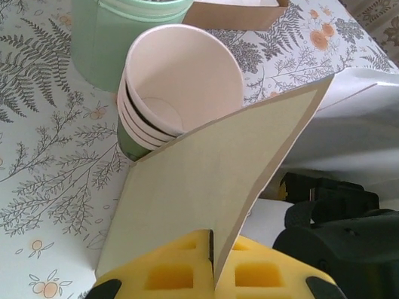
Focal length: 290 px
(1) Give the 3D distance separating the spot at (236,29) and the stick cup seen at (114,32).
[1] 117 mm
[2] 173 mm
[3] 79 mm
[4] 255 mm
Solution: [4] 255 mm
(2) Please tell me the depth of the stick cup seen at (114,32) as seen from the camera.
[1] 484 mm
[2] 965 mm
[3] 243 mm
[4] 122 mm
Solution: [3] 243 mm
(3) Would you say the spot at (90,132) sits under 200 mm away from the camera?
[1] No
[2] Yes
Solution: [1] No
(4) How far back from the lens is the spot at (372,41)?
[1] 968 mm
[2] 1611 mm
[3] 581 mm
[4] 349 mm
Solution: [3] 581 mm
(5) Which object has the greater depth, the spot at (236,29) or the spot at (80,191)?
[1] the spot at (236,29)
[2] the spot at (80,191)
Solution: [1] the spot at (236,29)
